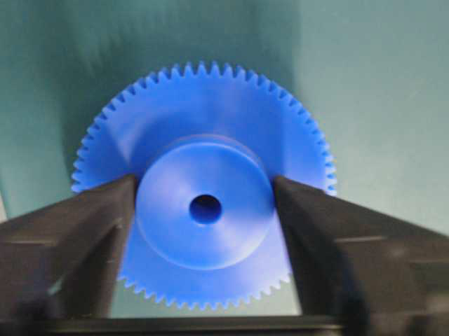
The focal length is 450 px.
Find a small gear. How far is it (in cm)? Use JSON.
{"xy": [205, 136], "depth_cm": 16.2}
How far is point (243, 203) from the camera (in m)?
0.16
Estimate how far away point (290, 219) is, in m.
0.14
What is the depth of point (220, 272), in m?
0.18
